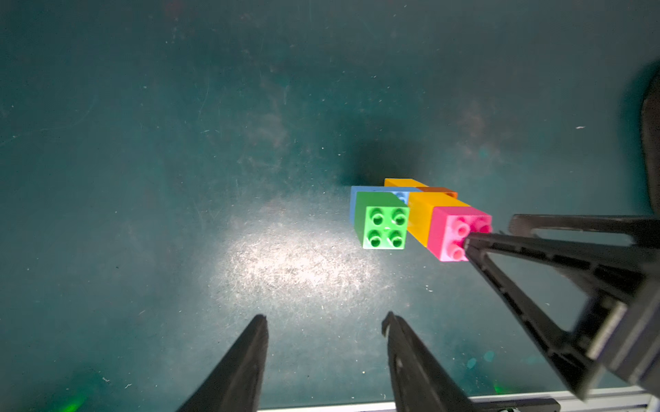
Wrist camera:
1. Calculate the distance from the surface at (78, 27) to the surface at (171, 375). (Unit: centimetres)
Approx. 34.1 centimetres.
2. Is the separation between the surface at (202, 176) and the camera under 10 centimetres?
No.
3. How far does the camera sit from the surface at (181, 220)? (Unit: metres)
Approx. 0.238 metres.
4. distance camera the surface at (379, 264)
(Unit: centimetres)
Approx. 27.6 centimetres.
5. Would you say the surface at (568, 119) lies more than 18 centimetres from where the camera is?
Yes.
